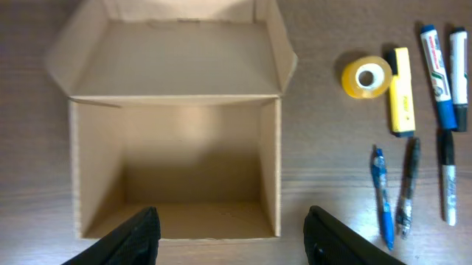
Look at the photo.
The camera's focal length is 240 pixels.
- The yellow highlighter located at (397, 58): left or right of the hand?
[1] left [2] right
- 2
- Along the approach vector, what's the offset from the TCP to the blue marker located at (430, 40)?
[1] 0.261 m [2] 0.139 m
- 1
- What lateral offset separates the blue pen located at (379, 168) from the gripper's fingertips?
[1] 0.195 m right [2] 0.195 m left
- 1
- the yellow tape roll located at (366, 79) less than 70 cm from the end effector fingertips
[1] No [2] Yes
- 2
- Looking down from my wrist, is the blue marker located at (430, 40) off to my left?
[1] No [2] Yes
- 1
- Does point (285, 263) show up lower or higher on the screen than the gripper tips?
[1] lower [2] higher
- 1
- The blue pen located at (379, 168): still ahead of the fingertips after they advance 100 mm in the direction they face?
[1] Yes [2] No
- 1
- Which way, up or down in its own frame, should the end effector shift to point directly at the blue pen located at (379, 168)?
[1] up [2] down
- 2
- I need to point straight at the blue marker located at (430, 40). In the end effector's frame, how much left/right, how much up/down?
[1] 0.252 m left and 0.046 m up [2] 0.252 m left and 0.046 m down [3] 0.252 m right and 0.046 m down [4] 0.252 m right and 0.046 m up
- 4
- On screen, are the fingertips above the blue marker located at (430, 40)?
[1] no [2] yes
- 1
